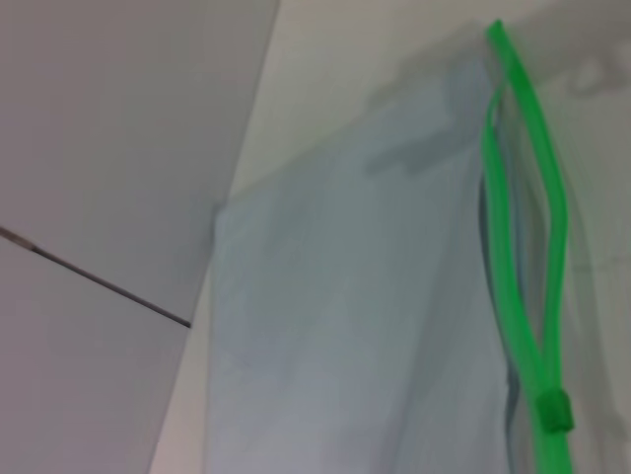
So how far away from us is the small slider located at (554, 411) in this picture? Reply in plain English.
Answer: 218mm.
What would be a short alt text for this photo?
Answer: Pale pouch with a green zip
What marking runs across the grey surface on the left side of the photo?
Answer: A thin dark line
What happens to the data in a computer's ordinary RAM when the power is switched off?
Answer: It is lost, because ordinary RAM is volatile memory.
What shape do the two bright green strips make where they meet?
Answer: They form a narrow, slightly curved V shape.
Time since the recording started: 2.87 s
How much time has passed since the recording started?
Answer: 2.87 s have passed since the recording started.
